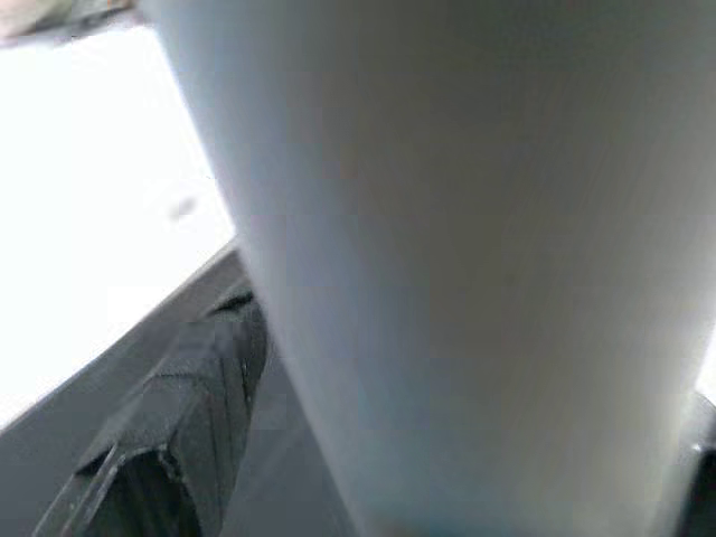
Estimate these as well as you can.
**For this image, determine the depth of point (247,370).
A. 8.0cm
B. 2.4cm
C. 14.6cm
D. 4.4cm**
A. 8.0cm

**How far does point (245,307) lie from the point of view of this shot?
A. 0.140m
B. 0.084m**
B. 0.084m

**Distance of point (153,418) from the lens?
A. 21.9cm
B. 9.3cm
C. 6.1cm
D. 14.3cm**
C. 6.1cm

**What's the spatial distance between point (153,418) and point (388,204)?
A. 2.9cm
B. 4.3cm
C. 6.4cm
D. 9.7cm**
B. 4.3cm

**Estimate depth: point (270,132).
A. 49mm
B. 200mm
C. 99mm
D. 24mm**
A. 49mm

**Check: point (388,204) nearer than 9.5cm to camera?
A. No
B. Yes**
B. Yes

